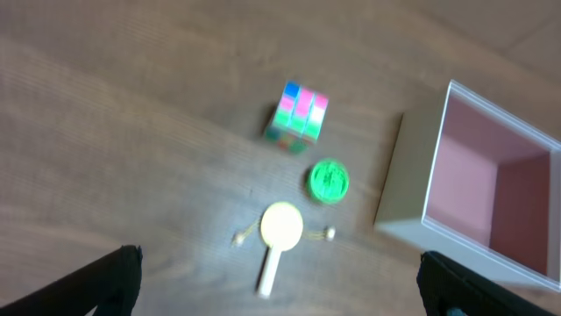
- Which of these two is further from the camera: pixel x=165, y=74, pixel x=69, y=131?
= pixel x=165, y=74
- Which of these two is further from the camera: pixel x=464, y=130, pixel x=235, y=132?
= pixel x=464, y=130
- Which of these two is further from the camera: pixel x=168, y=233, pixel x=232, y=59?
= pixel x=232, y=59
- From this vantage point, how far off is pixel x=87, y=161? (in mm) Roughly is fine.
= 307
